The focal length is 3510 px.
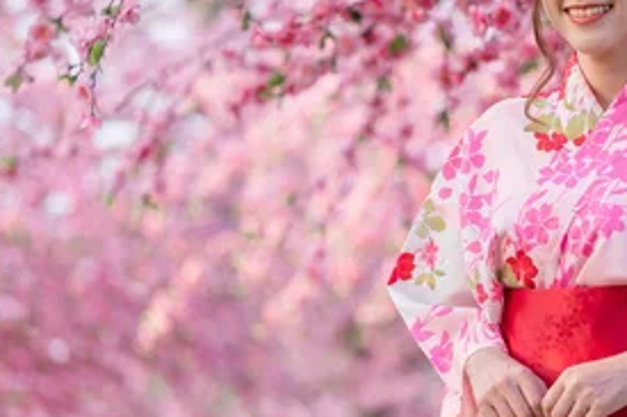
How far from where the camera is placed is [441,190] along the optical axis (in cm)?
548

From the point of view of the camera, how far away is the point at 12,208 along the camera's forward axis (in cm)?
1806

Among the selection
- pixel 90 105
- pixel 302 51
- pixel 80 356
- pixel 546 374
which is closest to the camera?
pixel 546 374

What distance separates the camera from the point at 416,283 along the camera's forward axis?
5.46 m

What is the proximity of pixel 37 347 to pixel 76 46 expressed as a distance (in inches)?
499

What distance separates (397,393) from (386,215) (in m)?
3.76

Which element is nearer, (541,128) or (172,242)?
(541,128)

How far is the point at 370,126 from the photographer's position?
364 inches

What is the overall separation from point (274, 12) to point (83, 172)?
994cm

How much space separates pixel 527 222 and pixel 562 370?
0.24 meters

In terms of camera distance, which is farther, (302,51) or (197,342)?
(197,342)

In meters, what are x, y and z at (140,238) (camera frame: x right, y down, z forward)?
(-1.01, 0.17, 20.52)

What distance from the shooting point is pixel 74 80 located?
617 cm

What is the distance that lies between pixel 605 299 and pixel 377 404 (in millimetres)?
19425

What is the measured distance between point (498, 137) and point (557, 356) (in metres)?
0.53

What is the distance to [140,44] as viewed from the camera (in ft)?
74.7

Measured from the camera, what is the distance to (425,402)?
24445mm

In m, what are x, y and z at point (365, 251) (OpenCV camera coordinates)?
(0.31, 0.26, 21.09)

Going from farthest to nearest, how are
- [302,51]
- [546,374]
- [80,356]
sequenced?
[80,356] > [302,51] > [546,374]

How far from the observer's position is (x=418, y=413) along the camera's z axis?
2435 centimetres

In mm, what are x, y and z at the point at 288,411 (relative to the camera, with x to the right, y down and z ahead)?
(-170, 1374, 23811)

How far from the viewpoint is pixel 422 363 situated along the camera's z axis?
24.6 m
